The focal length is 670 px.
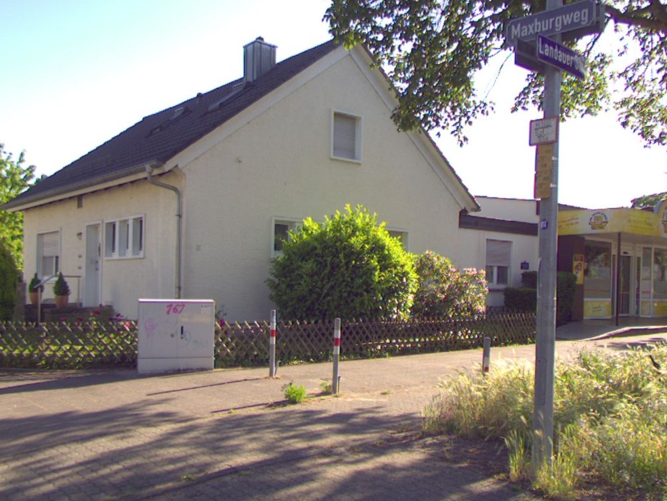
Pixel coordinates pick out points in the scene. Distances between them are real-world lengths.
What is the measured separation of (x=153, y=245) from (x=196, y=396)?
269 inches

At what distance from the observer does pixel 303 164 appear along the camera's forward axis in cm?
1510

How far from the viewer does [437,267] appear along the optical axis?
15.3 metres

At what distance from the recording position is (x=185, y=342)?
9.95m

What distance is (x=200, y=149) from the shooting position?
13.3 metres

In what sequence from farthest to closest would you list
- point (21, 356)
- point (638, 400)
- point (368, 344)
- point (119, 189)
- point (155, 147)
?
point (119, 189), point (155, 147), point (368, 344), point (21, 356), point (638, 400)

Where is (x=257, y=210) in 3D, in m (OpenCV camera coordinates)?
(-1.61, -0.81, 14.24)

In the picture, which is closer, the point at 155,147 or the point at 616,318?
the point at 155,147

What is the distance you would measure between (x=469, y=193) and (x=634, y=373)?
11226 mm

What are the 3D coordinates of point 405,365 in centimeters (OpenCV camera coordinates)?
(119, 183, 1112)

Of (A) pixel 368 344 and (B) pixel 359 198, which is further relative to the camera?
(B) pixel 359 198

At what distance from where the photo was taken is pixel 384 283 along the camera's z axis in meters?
12.7

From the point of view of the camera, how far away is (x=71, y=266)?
703 inches

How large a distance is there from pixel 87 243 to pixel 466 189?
33.6 ft

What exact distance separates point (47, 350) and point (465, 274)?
9.37 meters

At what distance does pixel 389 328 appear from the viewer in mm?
13299

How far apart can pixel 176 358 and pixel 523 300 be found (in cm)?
1163

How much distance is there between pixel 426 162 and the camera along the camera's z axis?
704 inches

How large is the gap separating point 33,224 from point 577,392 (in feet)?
59.3

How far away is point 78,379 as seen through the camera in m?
8.93

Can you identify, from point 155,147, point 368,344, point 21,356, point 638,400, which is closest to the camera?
point 638,400

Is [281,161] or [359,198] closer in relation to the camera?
[281,161]

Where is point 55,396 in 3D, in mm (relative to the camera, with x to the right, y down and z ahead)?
(-3371, 1703, 7920)
